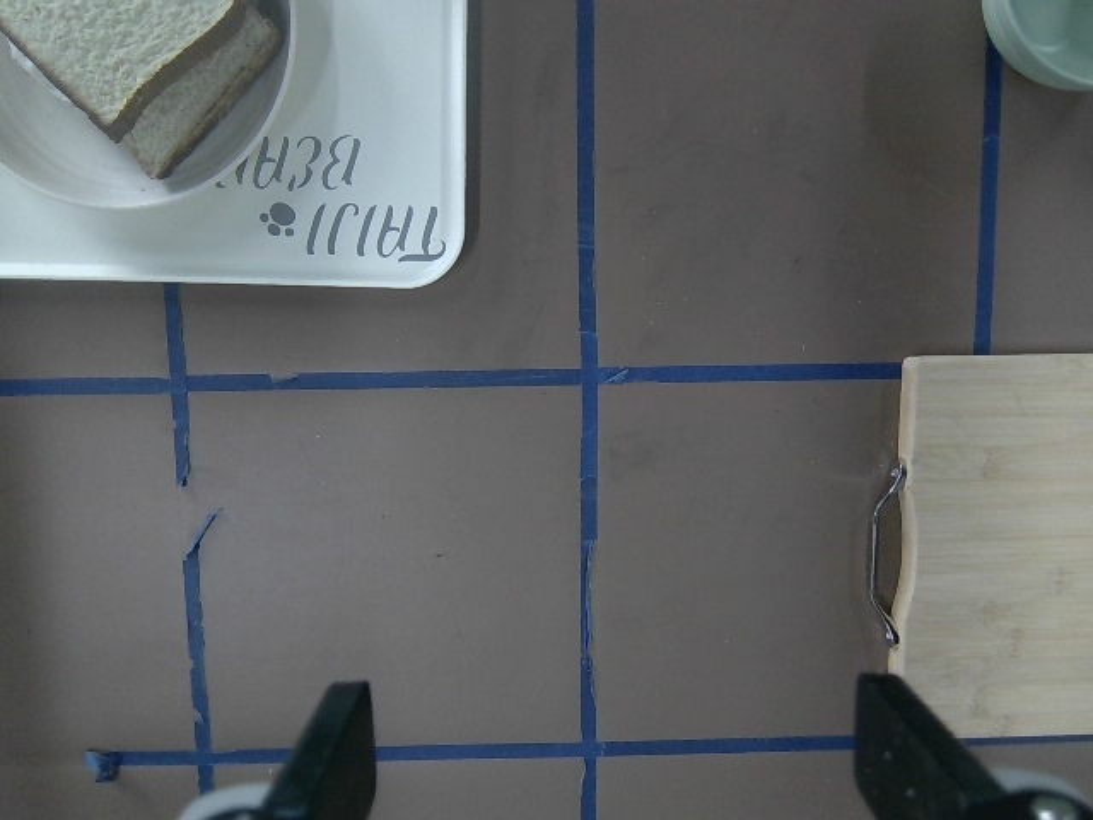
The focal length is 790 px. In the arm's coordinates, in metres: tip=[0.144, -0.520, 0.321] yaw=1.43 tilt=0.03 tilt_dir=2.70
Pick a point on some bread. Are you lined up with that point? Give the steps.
Bread: pixel (154, 69)
Spot straight below the gripper: (567, 471)
Gap right in the image ≈ -0.198 m
Gap up in the image ≈ 0.213 m
Image right, in the arm's axes = (cos(yaw), sin(yaw)) = (cos(1.43), sin(1.43)) = (0.140, 0.990)
Image up, in the arm's axes = (-sin(yaw), cos(yaw)) = (-0.990, 0.140)
Move = gap right * image right + gap up * image up = -0.198 * (0.140, 0.990) + 0.213 * (-0.990, 0.140) = (-0.239, -0.166) m
New position = tip + move = (0.144, -0.520) + (-0.239, -0.166) = (-0.095, -0.686) m
Length of the move = sqrt((-0.239)^2 + (-0.166)^2) = 0.291 m
Lined up (within 0.02 m)? 0.291 >= 0.02, so no
